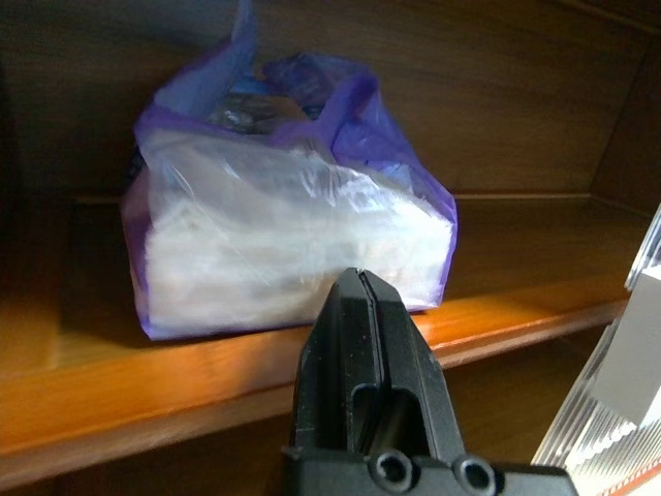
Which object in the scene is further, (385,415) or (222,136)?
(222,136)

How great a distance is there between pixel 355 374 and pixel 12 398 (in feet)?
0.273

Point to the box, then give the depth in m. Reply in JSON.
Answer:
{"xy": [280, 228], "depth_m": 0.109}

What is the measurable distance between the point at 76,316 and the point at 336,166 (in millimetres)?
88

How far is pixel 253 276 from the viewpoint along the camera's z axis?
0.364 feet

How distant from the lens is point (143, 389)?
100mm

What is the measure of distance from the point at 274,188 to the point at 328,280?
3.2 cm

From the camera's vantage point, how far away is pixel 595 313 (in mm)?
197

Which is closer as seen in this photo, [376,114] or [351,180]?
[351,180]

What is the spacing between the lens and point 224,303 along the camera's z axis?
112mm

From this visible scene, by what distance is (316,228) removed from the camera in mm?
114

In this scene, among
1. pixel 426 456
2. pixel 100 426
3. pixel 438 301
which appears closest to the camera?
pixel 426 456

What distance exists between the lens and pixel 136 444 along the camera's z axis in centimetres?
9.6

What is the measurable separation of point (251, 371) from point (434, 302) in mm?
68

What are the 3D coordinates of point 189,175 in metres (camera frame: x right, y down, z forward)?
(-0.035, -0.018, 0.100)

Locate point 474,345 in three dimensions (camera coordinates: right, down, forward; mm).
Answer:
(53, 36, 149)

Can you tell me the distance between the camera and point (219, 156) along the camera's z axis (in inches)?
4.07

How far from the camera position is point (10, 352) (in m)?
0.104
